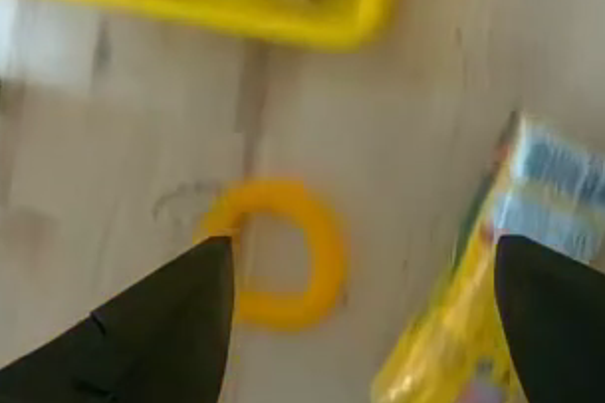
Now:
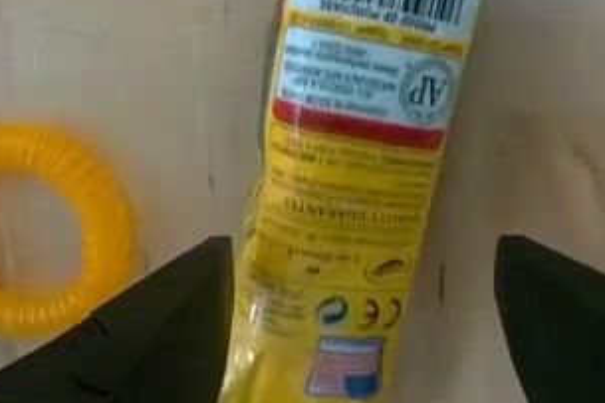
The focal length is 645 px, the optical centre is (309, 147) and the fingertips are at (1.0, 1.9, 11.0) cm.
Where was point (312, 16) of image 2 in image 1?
[522, 186]
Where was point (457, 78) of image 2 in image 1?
[600, 240]
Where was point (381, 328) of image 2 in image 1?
[508, 383]
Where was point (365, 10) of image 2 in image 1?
[556, 191]
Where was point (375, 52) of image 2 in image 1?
[555, 215]
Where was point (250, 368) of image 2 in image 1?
[415, 389]
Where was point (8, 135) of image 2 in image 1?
[277, 189]
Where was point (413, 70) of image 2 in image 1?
[575, 230]
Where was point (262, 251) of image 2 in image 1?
[452, 318]
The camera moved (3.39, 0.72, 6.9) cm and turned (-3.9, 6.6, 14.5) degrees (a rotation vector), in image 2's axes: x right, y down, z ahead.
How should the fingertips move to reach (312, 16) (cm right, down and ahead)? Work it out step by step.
Same point in image 1: (522, 186)
Lens distortion: small
Corrected for the turn = (522, 186) rotated by (3.9, -6.6, -14.5) degrees = (441, 98)
Parallax in x = 441 - 312 = 129 px
Pixels from centre = 441 - 309 = 132 px
Depth = (focal length * move right - pixels from centre * move ahead) / parallax = (645 * 3.39 - 132 * 6.9) / 129 = (2186.55 - 910.8) / 129 = 1275.75 / 129 = 9.9 cm
Right of the camera = (x - centre x) * depth / focal length = (312 - 309) * 9.9 / 645 = 0.0 cm
Down from the camera = (y - centre y) * depth / focal length = (16 - 147) * 9.9 / 645 = -2.0 cm
Offset = (right, down, depth) - fingertips = (0.0, -2.0, 9.9) - (1.0, 1.9, 11.0) = (-1.0, -3.9, -1.1) cm
Between the fingers? no
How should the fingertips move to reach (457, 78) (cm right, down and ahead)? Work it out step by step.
Same point in image 1: (600, 240)
Lens distortion: small
Corrected for the turn = (600, 240) rotated by (3.9, -6.6, -14.5) degrees = (522, 130)
Parallax in x = 522 - 457 = 65 px
Pixels from centre = 522 - 309 = 213 px
Depth = (focal length * move right - pixels from centre * move ahead) / parallax = (645 * 3.39 - 213 * 6.9) / 65 = (2186.55 - 1469.7) / 65 = 716.85 / 65 = 11.0 cm
Right of the camera = (x - centre x) * depth / focal length = (457 - 309) * 11.0 / 645 = 2.5 cm
Down from the camera = (y - centre y) * depth / focal length = (78 - 147) * 11.0 / 645 = -1.2 cm
Offset = (right, down, depth) - fingertips = (2.5, -1.2, 11.0) - (1.0, 1.9, 11.0) = (1.5, -3.1, 0.0) cm
Between the fingers? no
